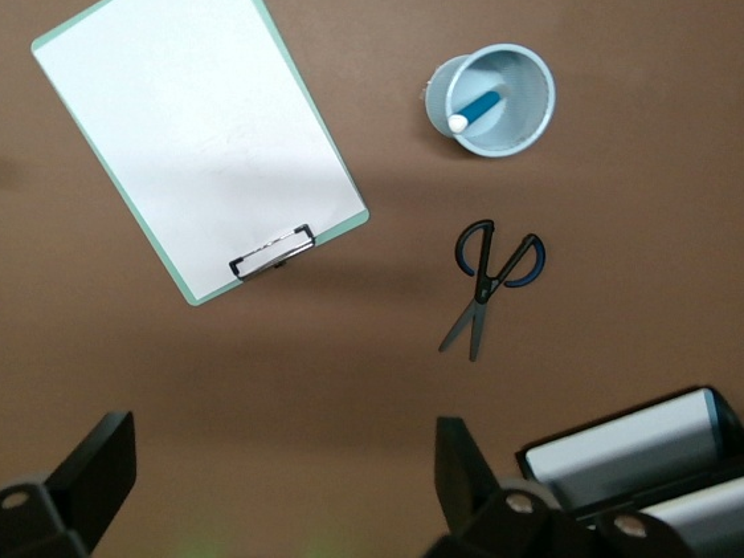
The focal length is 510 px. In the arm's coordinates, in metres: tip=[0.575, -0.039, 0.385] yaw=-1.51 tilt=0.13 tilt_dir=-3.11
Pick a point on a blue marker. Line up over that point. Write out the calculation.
Blue marker: pixel (489, 100)
Going straight down, the gripper lands at: (310, 211)
Offset right in the image ≈ 0.163 m
Offset up in the image ≈ 0.108 m
Image right, in the arm's axes = (cos(yaw), sin(yaw)) = (cos(-1.51), sin(-1.51)) = (0.061, -0.998)
Image up, in the arm's axes = (-sin(yaw), cos(yaw)) = (0.998, 0.061)
Move = offset right * image right + offset up * image up = 0.163 * (0.061, -0.998) + 0.108 * (0.998, 0.061) = (0.118, -0.156) m
Goal = tip + move = (0.575, -0.039) + (0.118, -0.156) = (0.693, -0.195) m
Distance to move = sqrt(0.118^2 + (-0.156)^2) = 0.196 m
Lined up to begin with (within 0.02 m)? 0.196 >= 0.02, so no
